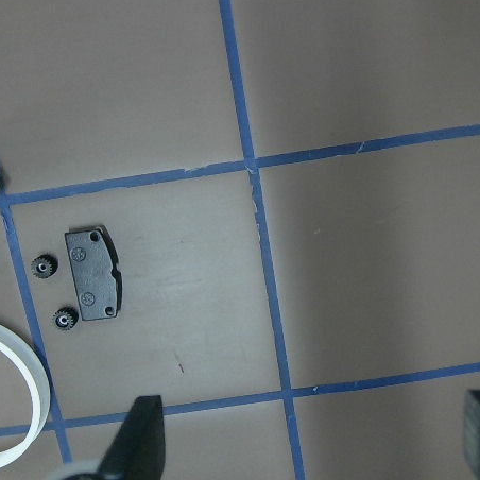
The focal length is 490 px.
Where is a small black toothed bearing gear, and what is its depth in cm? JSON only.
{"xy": [46, 264], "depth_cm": 47.1}
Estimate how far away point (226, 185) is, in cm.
46.6
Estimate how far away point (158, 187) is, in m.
0.47
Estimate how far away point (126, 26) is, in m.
0.44
